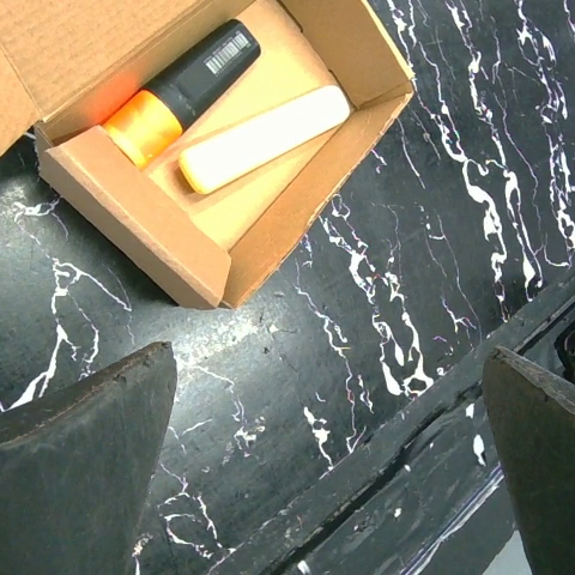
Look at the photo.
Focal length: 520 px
The lateral move that lines the hand up with the paper box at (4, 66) is 10.7 cm left.
From the end effector fingertips to the orange-capped black marker it is 17.7 cm.
Along the gripper's pointing direction, the paper box lies ahead of the fingertips by 8.4 cm.
